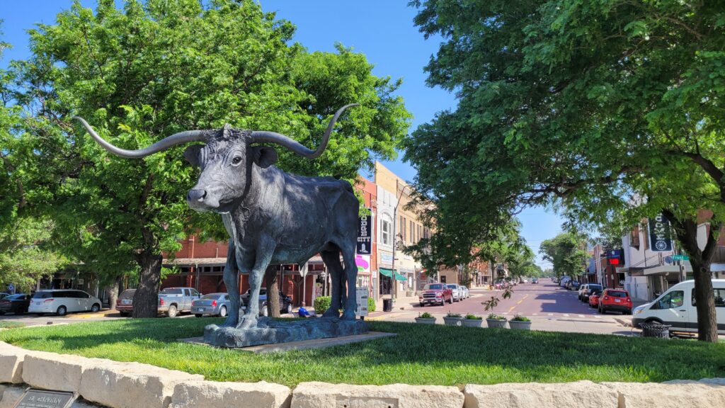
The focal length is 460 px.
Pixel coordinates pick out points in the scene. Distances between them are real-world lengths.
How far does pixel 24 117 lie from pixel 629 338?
53.6ft

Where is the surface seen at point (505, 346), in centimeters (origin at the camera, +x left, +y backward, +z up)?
(-209, -677, -209)

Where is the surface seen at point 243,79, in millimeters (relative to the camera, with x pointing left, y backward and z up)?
(3738, -14492, 3893)

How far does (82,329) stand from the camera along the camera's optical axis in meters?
9.16

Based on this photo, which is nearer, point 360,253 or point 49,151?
point 49,151

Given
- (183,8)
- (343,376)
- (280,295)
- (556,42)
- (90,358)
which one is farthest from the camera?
(280,295)

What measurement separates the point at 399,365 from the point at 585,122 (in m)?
6.01

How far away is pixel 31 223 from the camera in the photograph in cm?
2814

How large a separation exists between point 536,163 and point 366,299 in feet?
43.0

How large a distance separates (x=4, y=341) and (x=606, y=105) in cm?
1047

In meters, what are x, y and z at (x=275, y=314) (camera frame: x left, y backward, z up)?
(3.28, -17.36, -4.16)

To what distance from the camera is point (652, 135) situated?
28.9 feet

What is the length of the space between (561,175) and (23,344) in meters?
10.4

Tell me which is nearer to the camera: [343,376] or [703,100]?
[343,376]

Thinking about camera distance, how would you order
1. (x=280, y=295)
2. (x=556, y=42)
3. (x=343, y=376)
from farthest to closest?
(x=280, y=295) > (x=556, y=42) > (x=343, y=376)

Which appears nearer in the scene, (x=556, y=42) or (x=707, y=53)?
(x=707, y=53)

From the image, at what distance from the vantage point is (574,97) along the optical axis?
23.9 ft

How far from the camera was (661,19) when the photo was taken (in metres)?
6.24

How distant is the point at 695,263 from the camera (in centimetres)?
1237

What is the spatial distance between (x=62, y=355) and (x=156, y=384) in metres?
2.29

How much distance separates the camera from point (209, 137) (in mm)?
6137

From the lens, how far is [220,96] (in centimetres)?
1212

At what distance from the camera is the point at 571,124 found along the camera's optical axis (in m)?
8.02
